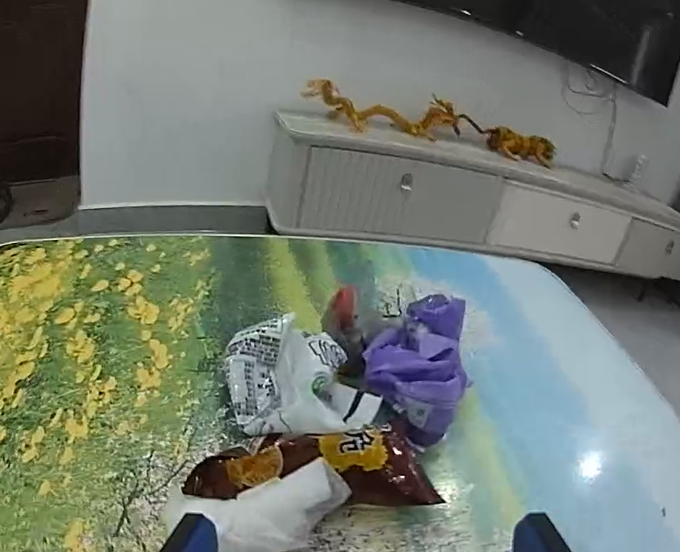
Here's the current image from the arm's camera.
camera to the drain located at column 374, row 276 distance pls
Drain not found
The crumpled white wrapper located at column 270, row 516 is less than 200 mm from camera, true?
Yes
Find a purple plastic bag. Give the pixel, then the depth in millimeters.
column 420, row 370, 227 mm
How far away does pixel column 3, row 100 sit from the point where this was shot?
Approximately 1631 mm
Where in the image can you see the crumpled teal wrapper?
Not in frame
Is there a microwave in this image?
No
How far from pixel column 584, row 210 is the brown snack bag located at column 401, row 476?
Approximately 1558 mm
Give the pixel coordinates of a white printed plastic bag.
column 278, row 376
